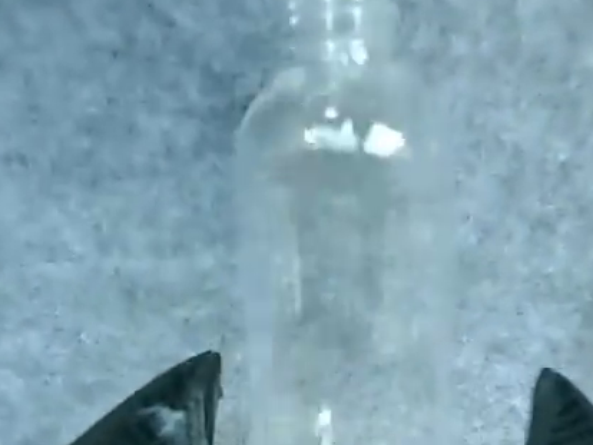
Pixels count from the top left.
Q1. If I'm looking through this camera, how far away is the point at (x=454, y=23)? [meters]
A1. about 0.139 m

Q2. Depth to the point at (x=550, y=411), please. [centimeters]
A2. about 10.6 cm

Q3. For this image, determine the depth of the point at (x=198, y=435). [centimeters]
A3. about 10.5 cm

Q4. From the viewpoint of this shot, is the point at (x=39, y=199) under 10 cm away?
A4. no

